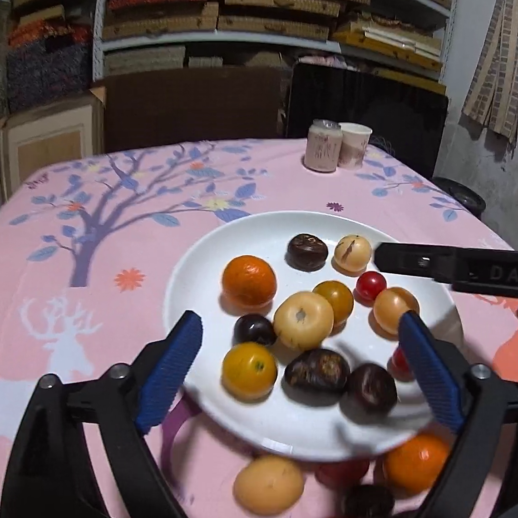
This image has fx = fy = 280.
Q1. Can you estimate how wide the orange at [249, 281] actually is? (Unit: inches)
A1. Approximately 1.8 in.

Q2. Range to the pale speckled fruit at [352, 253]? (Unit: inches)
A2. It's roughly 11.0 in from the lens.

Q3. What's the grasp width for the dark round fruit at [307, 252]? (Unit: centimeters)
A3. Close to 4.2 cm.

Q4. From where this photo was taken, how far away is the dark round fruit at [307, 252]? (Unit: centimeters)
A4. About 28.0 cm.

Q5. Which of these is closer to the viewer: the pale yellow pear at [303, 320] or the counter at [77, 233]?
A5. That's the pale yellow pear.

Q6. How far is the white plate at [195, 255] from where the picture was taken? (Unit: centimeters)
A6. The camera is 24.1 cm from the white plate at [195, 255].

